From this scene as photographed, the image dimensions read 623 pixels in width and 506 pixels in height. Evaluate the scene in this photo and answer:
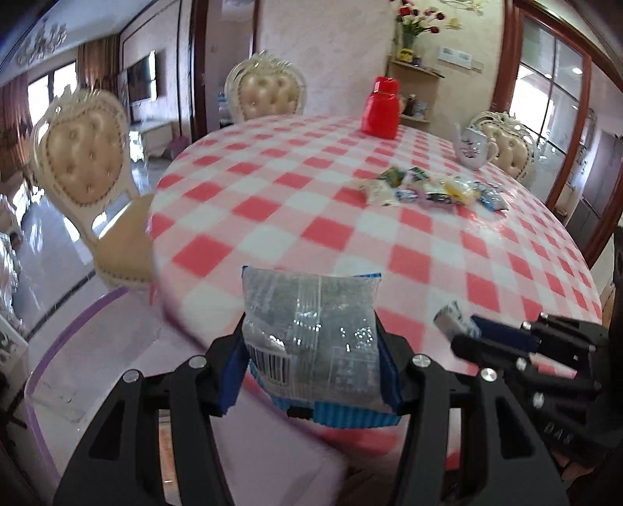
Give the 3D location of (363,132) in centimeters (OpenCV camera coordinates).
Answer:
(19.6, -46.0, 79.3)

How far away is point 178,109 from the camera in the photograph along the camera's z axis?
2.169 m

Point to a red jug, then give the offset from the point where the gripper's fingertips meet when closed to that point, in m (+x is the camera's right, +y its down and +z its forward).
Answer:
[381,108], offset (0.242, -0.545, 0.557)

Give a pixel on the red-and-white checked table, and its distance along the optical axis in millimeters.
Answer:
(295, 217), 329 millimeters

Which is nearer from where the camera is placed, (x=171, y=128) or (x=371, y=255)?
(x=371, y=255)

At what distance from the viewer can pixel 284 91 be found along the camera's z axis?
1.206 m

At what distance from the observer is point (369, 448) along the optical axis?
13.2 cm

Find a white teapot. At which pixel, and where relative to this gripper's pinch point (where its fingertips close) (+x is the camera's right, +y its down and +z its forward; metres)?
(472, 146), offset (0.564, -0.415, 0.500)

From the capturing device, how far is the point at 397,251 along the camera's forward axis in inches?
11.63

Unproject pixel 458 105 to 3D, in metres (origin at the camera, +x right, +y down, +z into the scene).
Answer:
(1.037, -1.058, 1.198)

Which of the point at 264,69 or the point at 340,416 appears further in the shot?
the point at 264,69

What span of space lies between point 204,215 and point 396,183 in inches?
13.82

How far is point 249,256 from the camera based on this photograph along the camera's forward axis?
263 mm

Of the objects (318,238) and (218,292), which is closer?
(218,292)

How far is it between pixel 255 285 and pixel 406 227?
0.297 m

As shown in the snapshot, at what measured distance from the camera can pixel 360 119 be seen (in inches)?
40.45

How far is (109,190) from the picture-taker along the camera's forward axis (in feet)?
2.372

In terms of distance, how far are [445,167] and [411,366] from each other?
0.744 metres

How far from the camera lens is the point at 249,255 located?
265 millimetres

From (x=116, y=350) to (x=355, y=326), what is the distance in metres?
0.312
